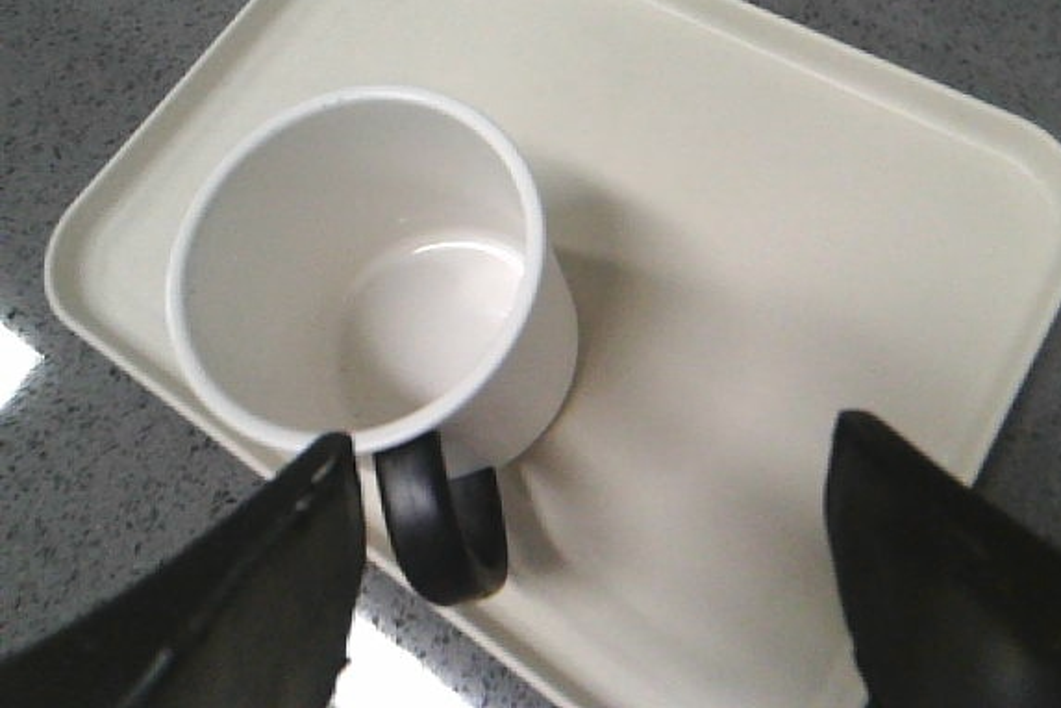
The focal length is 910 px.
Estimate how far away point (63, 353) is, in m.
0.321
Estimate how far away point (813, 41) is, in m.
0.313
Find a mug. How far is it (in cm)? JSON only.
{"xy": [367, 286], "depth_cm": 31.4}
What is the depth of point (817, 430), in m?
0.272
